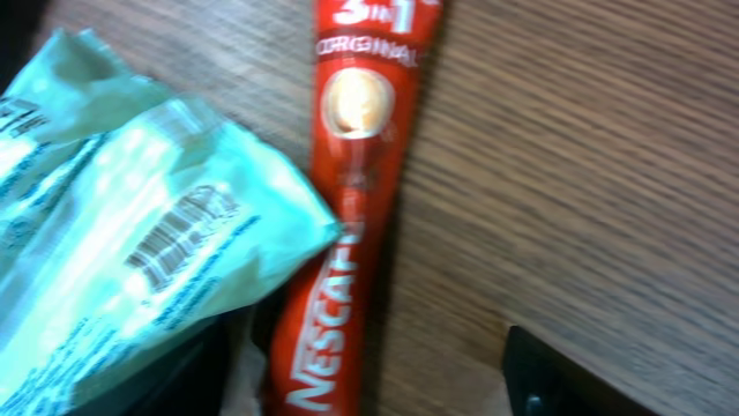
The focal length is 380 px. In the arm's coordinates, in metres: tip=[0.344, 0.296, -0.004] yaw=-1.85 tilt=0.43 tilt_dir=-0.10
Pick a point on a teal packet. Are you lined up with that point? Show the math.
Teal packet: at (188, 218)
Spot straight below the gripper: (365, 344)
Error right in the picture: about -0.034 m
Error up in the picture: about 0.032 m
Picture right, in the arm's axes = (cos(yaw), sin(yaw)) = (cos(-1.85), sin(-1.85)) = (-0.276, -0.961)
Picture up, in the arm's axes = (-sin(yaw), cos(yaw)) = (0.961, -0.276)
Move = error right * picture right + error up * picture up = -0.034 * (-0.276, -0.961) + 0.032 * (0.961, -0.276) = (0.040, 0.024) m
New position = tip + move = (0.344, 0.296) + (0.040, 0.024) = (0.384, 0.320) m
Distance to move = sqrt(0.040^2 + 0.024^2) = 0.047 m
Lined up (within 0.02 m)? 0.047 >= 0.02, so no
